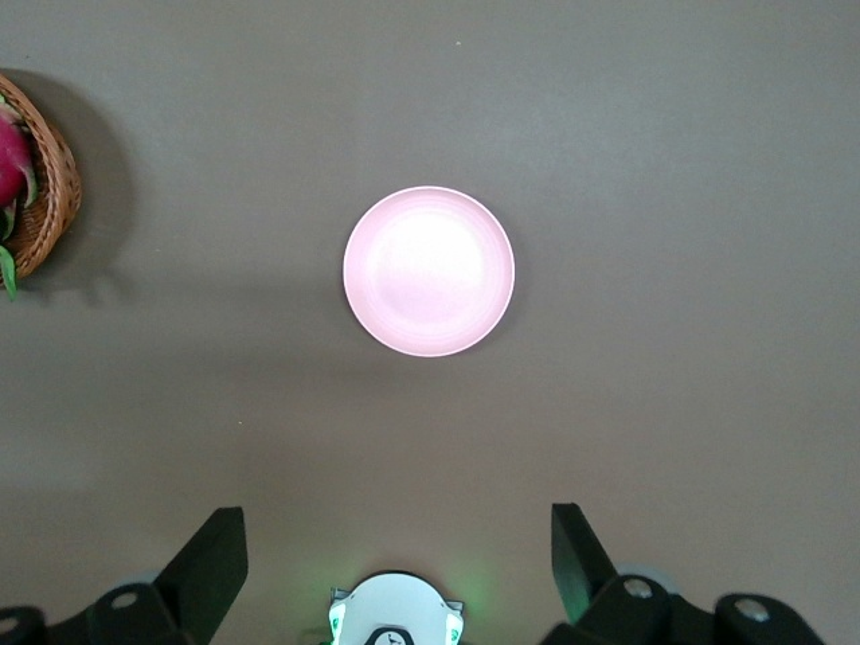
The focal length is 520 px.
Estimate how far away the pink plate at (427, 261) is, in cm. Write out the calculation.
Actual size ≈ 19.4 cm
Opposite edges: (429, 187), (429, 356)
Apparent size = 356 - 187 = 169 px
Distance from the camera = focal length * actual size / apparent size = 520 * 19.4 / 169 = 59.7 cm
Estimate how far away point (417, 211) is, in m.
0.591
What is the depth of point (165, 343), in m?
0.647
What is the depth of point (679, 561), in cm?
69.2
